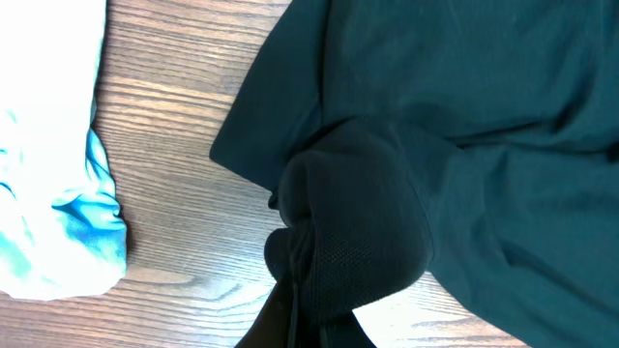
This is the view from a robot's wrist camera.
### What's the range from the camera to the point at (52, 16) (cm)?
approximately 21.2 cm

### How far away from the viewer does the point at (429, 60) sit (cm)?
approximately 23.2 cm

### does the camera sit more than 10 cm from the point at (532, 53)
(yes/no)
yes

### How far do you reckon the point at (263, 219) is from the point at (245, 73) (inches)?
approximately 4.7 in

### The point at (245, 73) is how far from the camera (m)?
approximately 0.242 m

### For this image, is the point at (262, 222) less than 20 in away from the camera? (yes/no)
yes

